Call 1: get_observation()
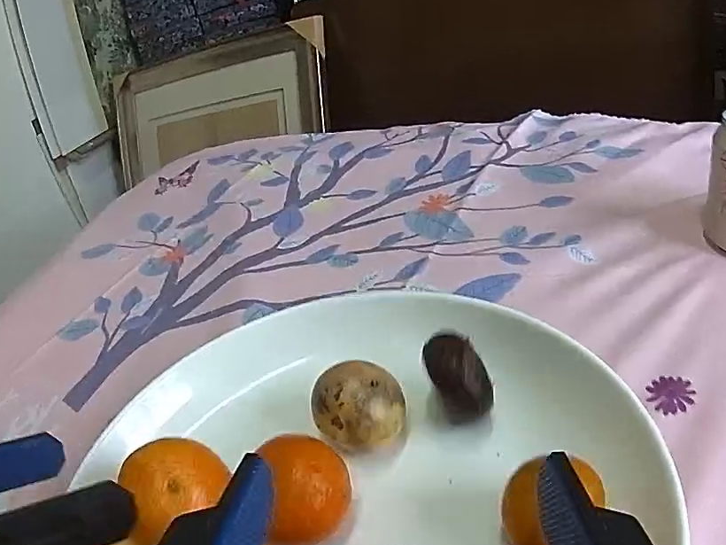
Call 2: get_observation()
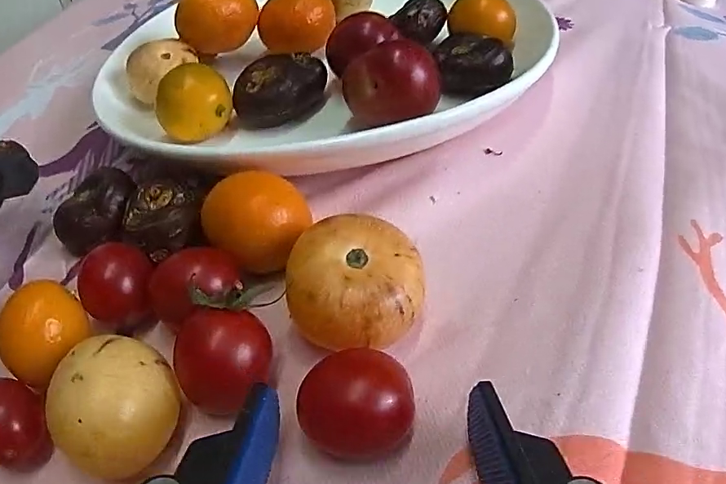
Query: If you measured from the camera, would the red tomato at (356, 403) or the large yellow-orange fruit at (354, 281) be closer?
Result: The red tomato.
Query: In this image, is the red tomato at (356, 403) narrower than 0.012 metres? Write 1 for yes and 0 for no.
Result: 0
